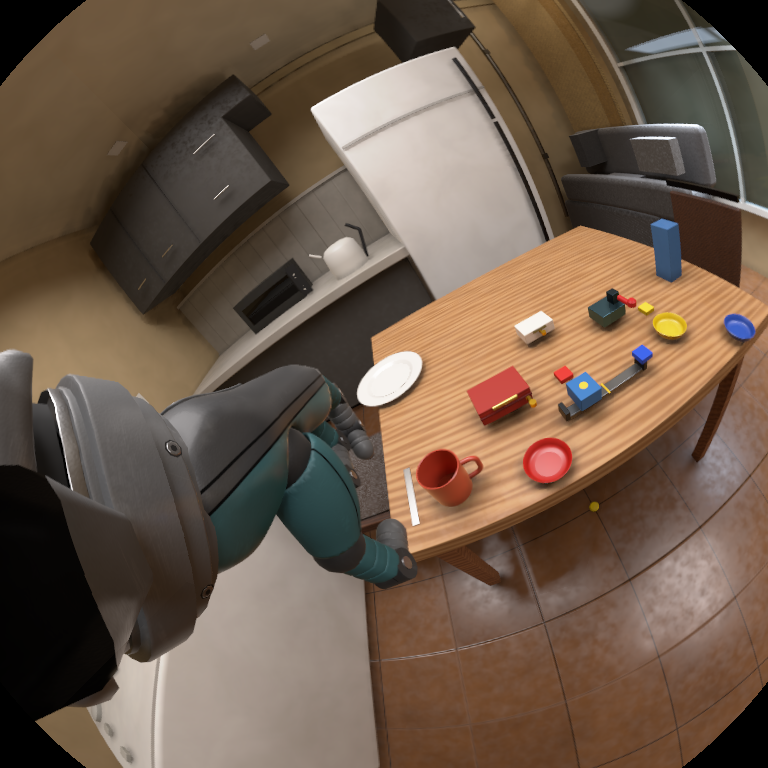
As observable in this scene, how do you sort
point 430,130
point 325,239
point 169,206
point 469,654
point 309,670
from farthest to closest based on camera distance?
point 325,239 → point 169,206 → point 430,130 → point 469,654 → point 309,670

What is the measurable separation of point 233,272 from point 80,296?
1.462 meters

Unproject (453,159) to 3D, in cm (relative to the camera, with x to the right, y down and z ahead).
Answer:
(39.3, -126.8, 128.3)

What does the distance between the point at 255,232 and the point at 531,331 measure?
2384 millimetres

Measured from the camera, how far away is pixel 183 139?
3.905 ft

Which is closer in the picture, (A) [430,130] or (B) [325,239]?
(A) [430,130]

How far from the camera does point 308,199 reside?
2.055 meters

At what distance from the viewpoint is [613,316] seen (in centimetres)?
59.1

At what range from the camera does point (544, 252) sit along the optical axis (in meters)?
1.076

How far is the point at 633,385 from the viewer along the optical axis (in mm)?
481

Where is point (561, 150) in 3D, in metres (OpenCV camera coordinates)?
(1.898, -2.497, 2.009)

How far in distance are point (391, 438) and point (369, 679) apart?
1121 millimetres

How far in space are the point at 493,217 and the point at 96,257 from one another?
10.801ft

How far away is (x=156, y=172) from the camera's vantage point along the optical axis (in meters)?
1.279

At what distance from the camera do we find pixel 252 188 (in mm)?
1526

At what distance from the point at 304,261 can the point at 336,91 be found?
1728 mm

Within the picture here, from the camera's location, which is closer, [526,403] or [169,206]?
[526,403]

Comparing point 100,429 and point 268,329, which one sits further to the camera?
point 268,329

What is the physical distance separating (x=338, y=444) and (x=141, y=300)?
2734mm

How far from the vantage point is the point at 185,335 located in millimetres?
2463

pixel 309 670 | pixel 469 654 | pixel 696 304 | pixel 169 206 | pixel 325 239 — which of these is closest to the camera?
pixel 696 304

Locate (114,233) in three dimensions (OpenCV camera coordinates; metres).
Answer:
(-2.217, -1.238, 1.445)

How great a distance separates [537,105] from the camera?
172.3 cm
